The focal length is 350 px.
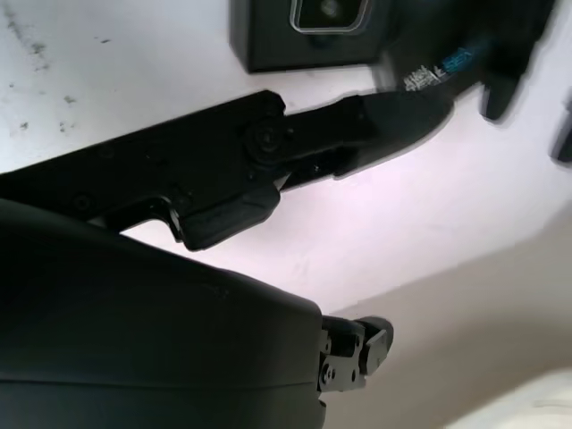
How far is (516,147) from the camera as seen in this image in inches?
17.29

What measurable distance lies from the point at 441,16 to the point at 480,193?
366 mm

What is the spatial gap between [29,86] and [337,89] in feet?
0.638

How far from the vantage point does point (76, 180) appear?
0.225ft

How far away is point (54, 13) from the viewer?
168 mm

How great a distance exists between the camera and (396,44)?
0.209m

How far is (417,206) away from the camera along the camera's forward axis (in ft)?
1.534

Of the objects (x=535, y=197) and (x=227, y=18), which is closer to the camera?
(x=227, y=18)

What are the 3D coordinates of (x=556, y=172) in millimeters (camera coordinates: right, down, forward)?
(415, -68, 550)

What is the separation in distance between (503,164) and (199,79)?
41.8 cm

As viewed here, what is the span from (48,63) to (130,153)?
159mm

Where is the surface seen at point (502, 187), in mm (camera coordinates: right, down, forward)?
(312, -42, 522)

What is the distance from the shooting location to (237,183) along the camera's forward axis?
8.4cm

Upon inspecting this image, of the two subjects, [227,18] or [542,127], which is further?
[542,127]

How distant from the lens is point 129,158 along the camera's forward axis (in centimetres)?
7.3

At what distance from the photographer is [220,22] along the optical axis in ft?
0.653

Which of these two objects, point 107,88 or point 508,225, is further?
point 508,225
